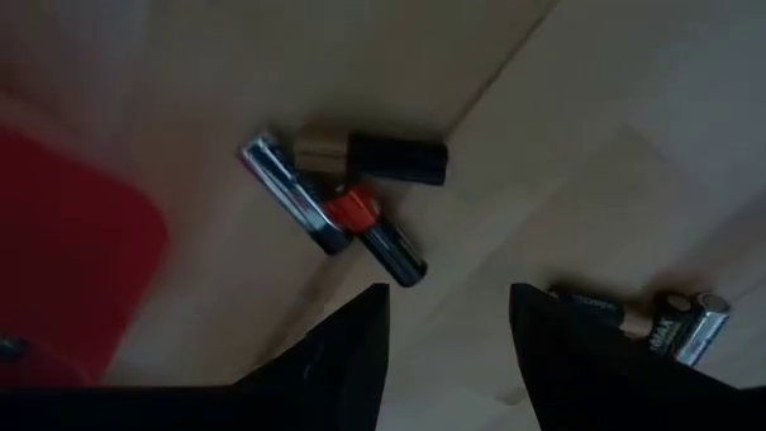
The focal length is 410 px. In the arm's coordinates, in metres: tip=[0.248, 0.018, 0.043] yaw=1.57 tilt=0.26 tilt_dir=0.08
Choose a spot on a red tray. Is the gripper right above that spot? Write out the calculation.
Red tray: pixel (63, 241)
Spot straight below the gripper: (435, 198)
Offset right in the picture ≈ -0.115 m
Offset up in the picture ≈ 0.004 m
Picture right, in the arm's axes = (cos(yaw), sin(yaw)) = (cos(1.57), sin(1.57)) = (0.001, 1.000)
Picture up, in the arm's axes = (-sin(yaw), cos(yaw)) = (-1.000, 0.001)
Move = offset right × picture right + offset up × picture up = -0.115 × (0.001, 1.000) + 0.004 × (-1.000, 0.001) = (-0.004, -0.115) m
New position = tip + move = (0.248, 0.018) + (-0.004, -0.115) = (0.244, -0.097) m
Length of the move = √((-0.004)² + (-0.115)²) = 0.115 m
Lined up (within 0.02 m)? 0.115 ≥ 0.02, so no
